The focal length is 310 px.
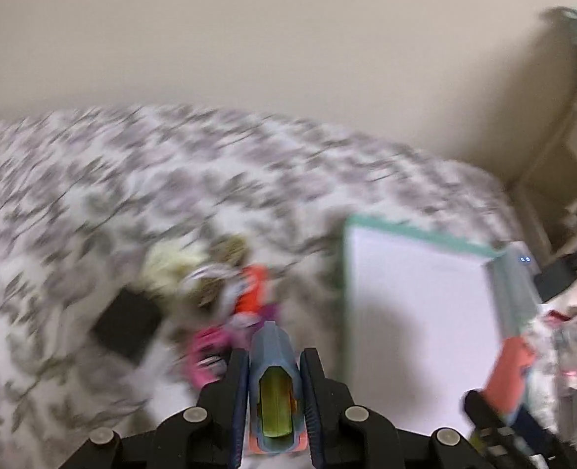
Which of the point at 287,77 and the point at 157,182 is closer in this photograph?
the point at 157,182

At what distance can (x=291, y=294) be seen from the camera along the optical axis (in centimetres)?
28.0

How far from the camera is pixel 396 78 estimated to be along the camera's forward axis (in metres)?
0.419

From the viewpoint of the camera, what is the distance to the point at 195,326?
24.0 centimetres

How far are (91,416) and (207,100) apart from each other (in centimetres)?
46.2

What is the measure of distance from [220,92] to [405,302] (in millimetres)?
406

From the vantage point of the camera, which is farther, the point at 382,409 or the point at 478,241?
the point at 478,241

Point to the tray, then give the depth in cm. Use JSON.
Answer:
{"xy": [411, 231], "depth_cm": 32.4}

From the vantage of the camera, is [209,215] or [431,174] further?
[431,174]

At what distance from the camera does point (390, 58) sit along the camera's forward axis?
15.53 inches

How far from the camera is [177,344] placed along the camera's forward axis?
233mm

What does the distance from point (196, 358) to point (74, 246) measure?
0.651 ft

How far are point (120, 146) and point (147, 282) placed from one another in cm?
24.4

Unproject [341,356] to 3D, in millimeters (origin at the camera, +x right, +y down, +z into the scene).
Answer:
(48, 106, 250)

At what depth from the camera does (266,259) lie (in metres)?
0.298

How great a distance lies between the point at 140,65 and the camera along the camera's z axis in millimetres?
405

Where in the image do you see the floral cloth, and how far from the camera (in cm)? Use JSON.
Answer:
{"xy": [24, 235], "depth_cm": 26.6}

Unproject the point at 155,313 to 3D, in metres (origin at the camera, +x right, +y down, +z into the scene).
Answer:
(-0.095, 0.055, 0.197)

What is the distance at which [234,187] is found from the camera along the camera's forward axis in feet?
1.148
